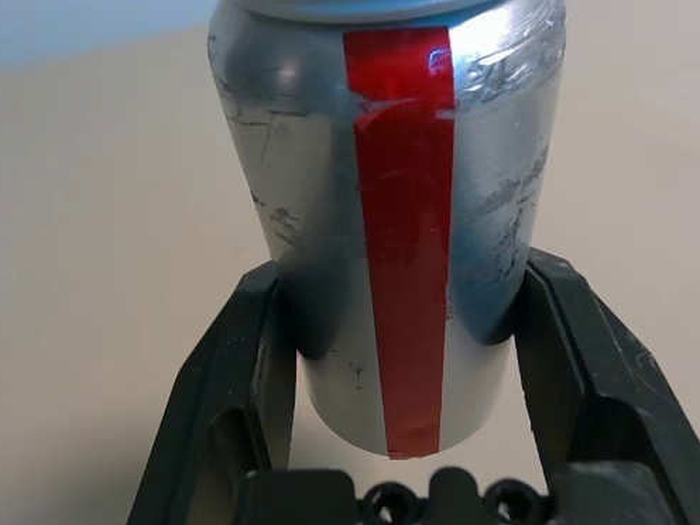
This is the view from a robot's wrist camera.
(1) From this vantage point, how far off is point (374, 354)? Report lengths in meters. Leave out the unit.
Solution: 0.100
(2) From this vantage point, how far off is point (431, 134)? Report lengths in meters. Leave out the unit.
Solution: 0.069
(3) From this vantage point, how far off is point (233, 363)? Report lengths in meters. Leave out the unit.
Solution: 0.086
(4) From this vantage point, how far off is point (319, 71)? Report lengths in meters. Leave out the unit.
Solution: 0.067
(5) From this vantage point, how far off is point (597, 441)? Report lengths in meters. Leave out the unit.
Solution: 0.080
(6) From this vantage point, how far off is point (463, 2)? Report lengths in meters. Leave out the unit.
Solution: 0.063
